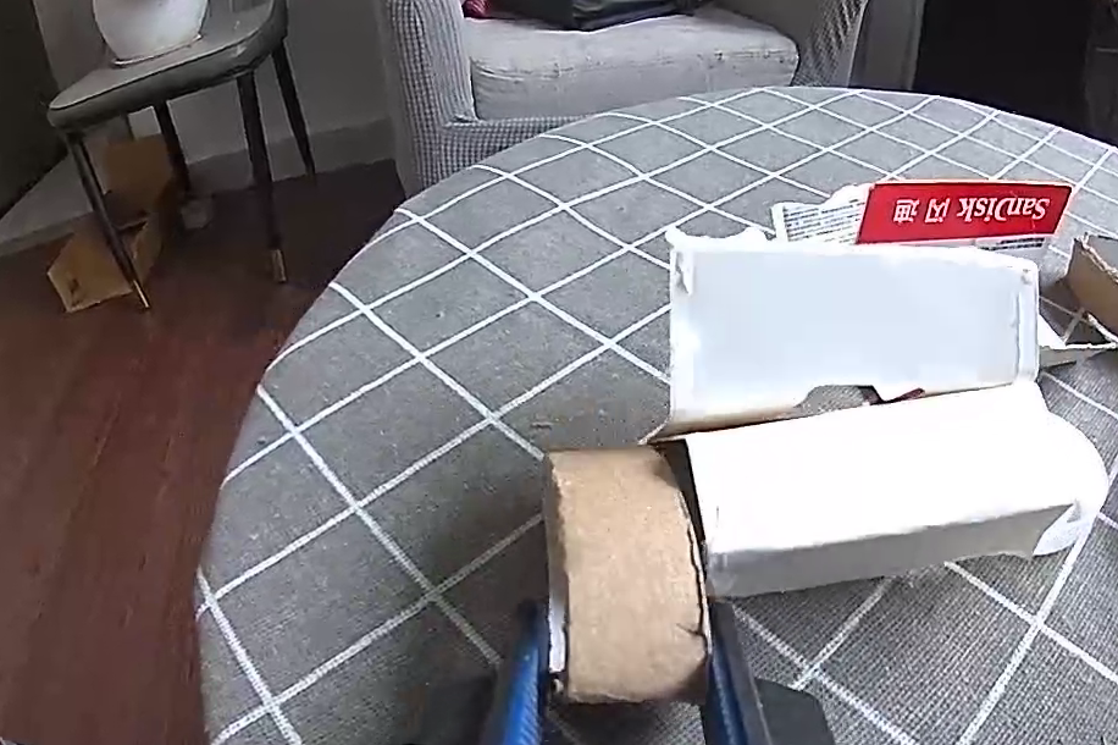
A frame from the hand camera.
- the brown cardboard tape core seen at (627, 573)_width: 2.3 cm
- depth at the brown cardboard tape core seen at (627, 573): 11.3 cm
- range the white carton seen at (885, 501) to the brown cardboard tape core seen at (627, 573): 4.7 cm
